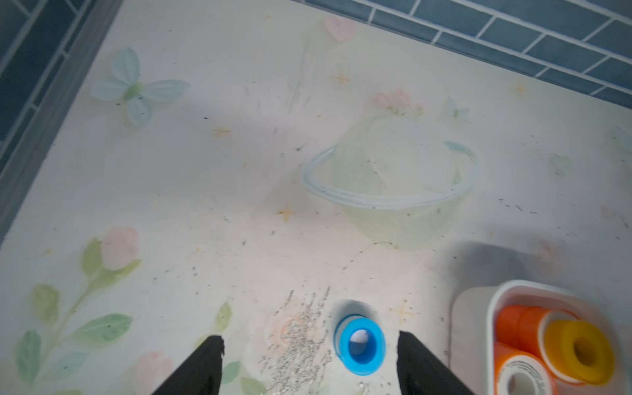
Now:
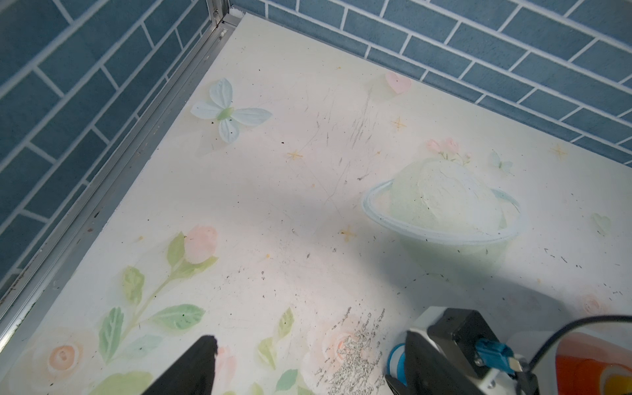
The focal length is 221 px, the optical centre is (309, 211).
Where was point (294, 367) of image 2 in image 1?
[236, 360]
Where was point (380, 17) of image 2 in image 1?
out of view
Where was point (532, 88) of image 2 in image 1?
[491, 17]
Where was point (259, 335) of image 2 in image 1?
[195, 333]
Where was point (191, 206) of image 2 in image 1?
[104, 207]
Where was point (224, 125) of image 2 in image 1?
[133, 106]
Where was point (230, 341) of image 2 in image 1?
[164, 344]
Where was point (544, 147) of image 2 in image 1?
[505, 87]
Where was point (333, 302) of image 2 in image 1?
[273, 287]
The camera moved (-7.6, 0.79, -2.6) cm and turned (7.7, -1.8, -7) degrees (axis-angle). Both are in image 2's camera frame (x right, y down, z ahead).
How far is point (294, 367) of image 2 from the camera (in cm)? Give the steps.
Same point in image 1: (236, 360)
Lens distortion: small, but non-square pixels can throw off triangulation
Estimated depth ≈ 24.8 cm
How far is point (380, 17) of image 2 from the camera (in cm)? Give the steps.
Same point in image 1: out of view, so can't triangulate
Estimated depth ≈ 39.7 cm
